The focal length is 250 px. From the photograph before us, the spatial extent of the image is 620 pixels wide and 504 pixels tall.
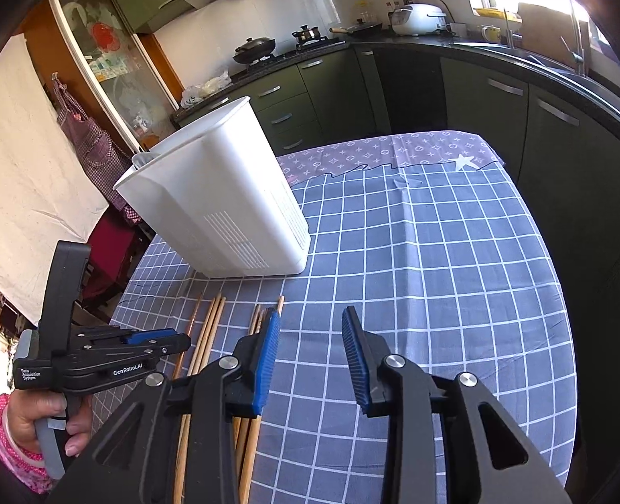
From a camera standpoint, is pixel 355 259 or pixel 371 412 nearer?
pixel 371 412

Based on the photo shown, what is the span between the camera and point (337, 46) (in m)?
1.17

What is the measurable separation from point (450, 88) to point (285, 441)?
1.02m

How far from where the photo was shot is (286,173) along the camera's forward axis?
37.3 cm

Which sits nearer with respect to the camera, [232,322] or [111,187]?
[232,322]

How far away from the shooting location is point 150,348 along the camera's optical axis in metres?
0.16

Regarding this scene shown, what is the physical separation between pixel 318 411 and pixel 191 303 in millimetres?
194

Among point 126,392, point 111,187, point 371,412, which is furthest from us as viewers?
point 111,187

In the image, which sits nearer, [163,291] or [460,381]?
[460,381]

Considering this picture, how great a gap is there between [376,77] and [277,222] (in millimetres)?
1486

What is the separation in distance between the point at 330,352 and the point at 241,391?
12.7cm

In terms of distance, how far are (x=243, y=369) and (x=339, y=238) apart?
0.19m

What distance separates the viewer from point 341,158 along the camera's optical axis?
1.145 ft

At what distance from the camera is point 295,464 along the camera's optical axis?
5.09 inches

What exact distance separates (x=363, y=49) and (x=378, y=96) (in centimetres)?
34.0

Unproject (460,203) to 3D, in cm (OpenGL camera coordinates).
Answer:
(15.9, 5.2, -22.3)

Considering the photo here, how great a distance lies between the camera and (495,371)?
122 millimetres

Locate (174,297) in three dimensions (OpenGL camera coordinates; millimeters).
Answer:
(-177, -59, -286)

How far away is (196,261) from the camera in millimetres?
250

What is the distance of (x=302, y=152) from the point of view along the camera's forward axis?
40.3cm

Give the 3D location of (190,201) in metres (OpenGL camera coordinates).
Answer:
(-0.091, 0.039, -0.170)

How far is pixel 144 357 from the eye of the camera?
0.14 metres

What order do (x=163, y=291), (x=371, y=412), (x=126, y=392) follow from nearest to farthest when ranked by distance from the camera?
(x=371, y=412), (x=126, y=392), (x=163, y=291)
